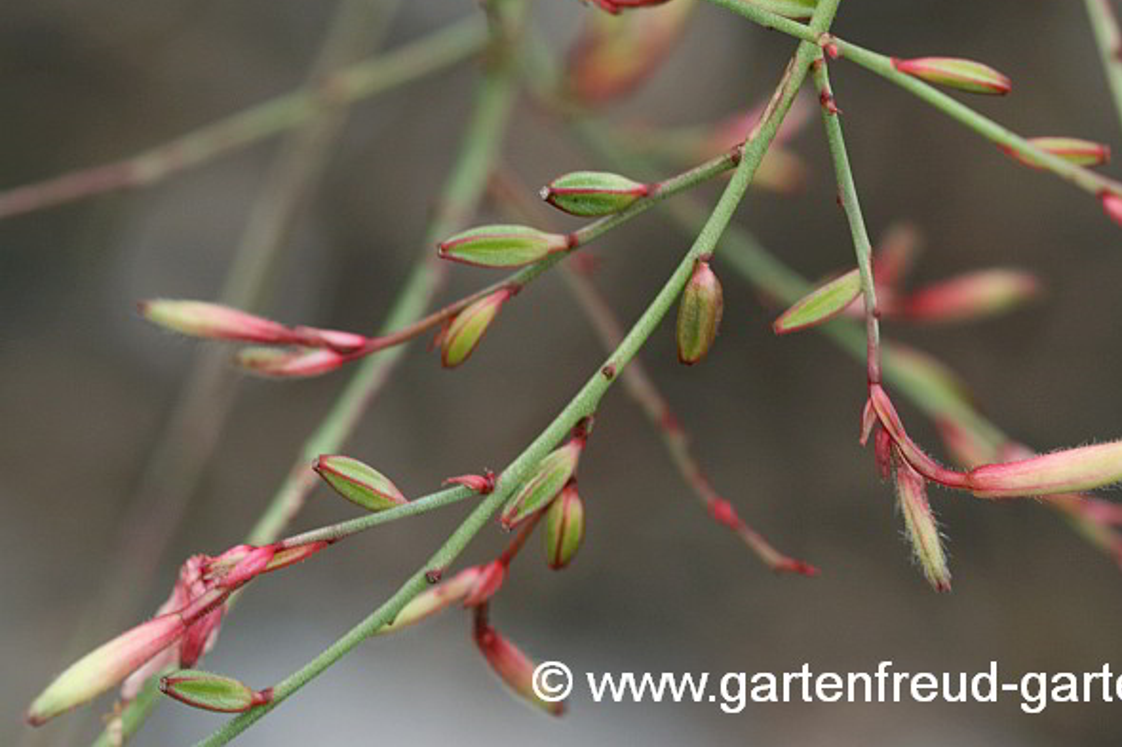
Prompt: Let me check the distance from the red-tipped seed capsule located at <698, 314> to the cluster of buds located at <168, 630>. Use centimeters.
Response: roughly 3.7 centimeters

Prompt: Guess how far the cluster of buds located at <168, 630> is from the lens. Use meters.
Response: roughly 0.125 meters

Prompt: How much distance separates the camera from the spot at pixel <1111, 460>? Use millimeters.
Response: roughly 118 millimeters

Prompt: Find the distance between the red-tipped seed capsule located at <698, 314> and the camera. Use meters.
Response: roughly 0.122 meters

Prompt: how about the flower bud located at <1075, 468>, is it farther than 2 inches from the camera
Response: yes

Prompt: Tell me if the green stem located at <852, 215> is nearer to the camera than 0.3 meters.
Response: yes

